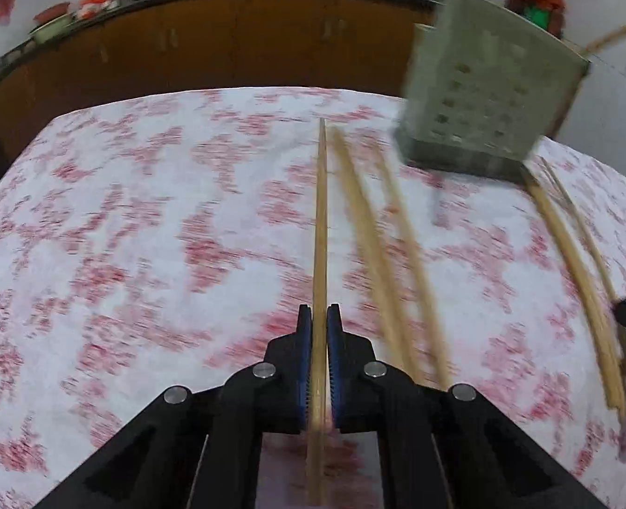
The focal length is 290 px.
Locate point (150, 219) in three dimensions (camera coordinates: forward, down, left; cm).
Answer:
(16.3, -2.2, 10.4)

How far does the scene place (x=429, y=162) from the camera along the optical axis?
21.4 centimetres

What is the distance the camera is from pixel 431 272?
15.5 centimetres

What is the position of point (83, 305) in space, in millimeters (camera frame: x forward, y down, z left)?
(123, 31, 131)

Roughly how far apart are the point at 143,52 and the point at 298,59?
31.04 inches

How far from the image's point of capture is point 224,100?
26.4 centimetres

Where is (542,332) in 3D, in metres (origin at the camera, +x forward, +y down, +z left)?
(0.133, 0.051, -0.143)

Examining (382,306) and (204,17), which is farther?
(204,17)

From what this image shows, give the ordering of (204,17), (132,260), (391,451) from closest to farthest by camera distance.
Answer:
(391,451) < (132,260) < (204,17)

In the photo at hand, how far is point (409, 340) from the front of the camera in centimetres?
13.1

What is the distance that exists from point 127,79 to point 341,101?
4.840 ft

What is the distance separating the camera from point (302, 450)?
0.326 feet

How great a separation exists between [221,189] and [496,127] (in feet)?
0.707

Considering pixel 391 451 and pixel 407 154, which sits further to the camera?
pixel 407 154

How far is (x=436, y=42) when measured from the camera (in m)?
0.136

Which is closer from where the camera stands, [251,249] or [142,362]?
[142,362]

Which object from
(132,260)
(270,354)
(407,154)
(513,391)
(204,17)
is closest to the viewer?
(270,354)

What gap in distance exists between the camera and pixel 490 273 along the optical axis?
15.7 cm

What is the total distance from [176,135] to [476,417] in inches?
10.78

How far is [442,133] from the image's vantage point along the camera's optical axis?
19.0 centimetres

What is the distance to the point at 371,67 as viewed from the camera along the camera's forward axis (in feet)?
3.708

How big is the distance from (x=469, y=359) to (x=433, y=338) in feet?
0.077

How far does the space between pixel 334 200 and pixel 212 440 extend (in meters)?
0.157
